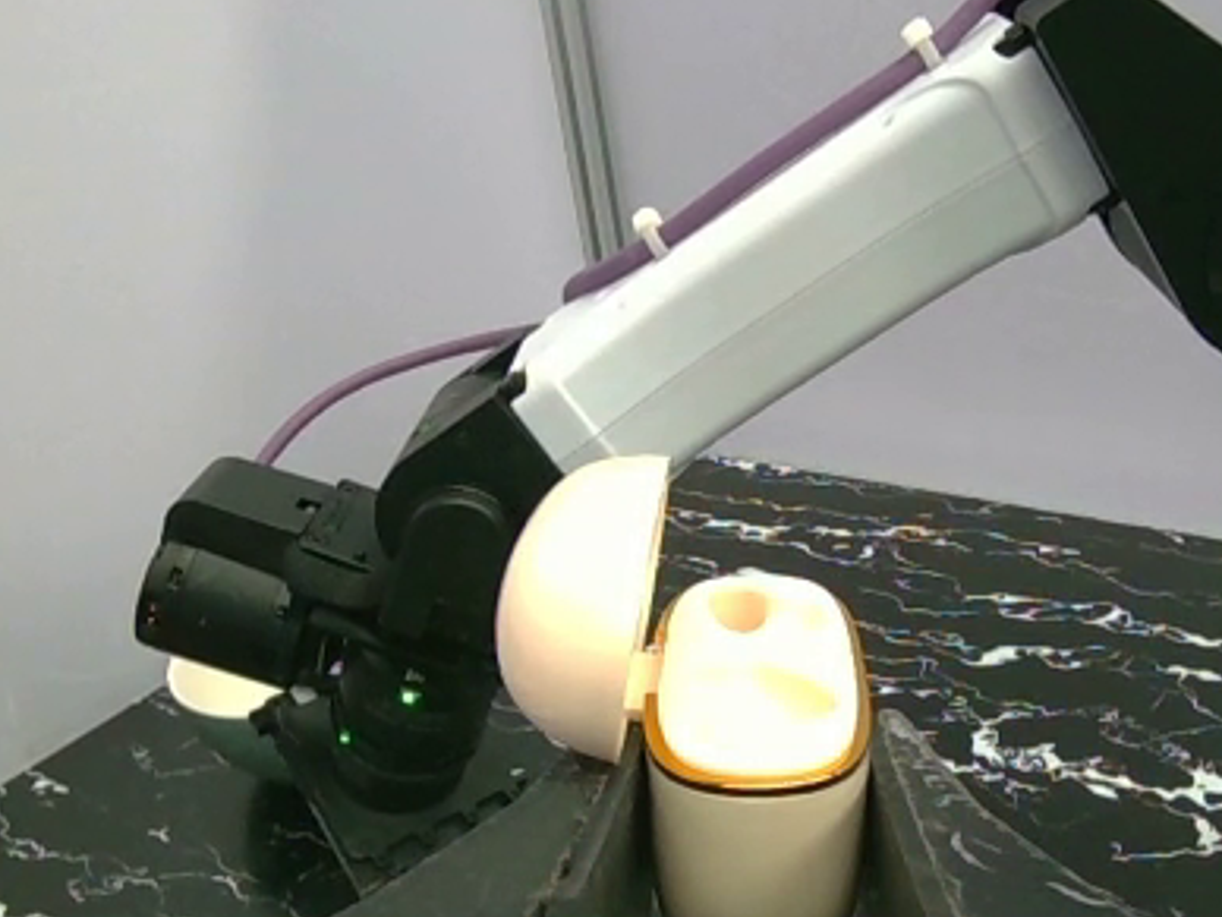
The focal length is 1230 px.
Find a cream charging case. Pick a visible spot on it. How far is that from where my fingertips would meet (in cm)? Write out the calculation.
Where the fingertips would meet: pixel (754, 738), depth ≈ 14.9 cm
Cream charging case: pixel (748, 691), depth ≈ 12.1 cm
Forward = object depth − fingertip depth = 12.1 − 14.9 = -2.8 cm
Right of the fingertips ≈ 0.0 cm
Down from the fingertips ≈ -0.8 cm
Distance = √(forward² + right² + down²) = √((-2.8)² + 0.0² + (-0.8)²) = 2.9 cm
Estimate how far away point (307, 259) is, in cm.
81.5
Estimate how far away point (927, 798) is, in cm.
11.0
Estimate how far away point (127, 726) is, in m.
0.743
